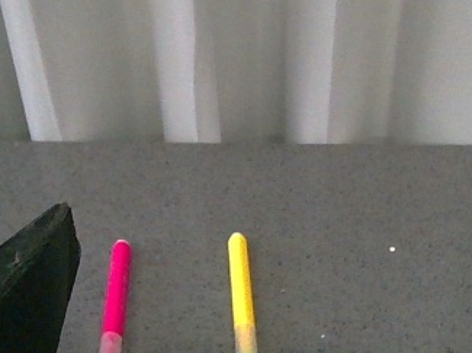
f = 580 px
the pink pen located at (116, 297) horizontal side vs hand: left
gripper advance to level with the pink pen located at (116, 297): 23 centimetres
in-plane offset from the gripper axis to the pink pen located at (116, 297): left: 12 centimetres; down: 29 centimetres
